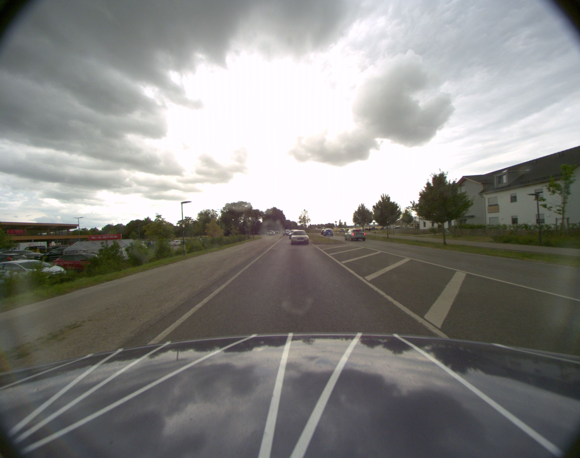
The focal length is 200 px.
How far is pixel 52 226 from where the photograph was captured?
206 feet

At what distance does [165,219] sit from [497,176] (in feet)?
139

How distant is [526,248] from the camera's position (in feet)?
51.3

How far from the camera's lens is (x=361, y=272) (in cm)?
750

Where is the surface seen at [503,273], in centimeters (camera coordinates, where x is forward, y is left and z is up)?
(676, -705, -141)

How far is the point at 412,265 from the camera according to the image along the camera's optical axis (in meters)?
8.51

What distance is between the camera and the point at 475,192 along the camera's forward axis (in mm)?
31923

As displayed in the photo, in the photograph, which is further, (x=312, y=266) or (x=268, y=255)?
(x=268, y=255)

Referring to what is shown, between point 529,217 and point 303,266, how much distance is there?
3266 cm

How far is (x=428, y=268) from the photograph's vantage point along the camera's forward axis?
7.91 m

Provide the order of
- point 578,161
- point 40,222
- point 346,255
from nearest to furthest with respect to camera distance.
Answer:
point 346,255 → point 578,161 → point 40,222

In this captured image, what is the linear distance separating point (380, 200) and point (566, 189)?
17236 mm

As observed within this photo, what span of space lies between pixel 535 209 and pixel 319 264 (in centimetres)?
3140

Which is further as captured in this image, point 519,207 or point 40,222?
point 40,222

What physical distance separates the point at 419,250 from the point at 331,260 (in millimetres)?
7737

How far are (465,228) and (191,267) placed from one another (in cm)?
3569

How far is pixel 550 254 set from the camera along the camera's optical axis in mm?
12962

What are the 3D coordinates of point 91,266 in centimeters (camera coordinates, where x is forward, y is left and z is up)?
(1319, 1291, -230)

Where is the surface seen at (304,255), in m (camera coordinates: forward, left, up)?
(12.86, -0.83, -1.51)

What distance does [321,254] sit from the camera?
13.0 metres

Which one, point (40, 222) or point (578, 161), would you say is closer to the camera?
point (578, 161)

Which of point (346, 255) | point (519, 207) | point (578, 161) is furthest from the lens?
point (519, 207)

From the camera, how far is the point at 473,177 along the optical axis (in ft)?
107
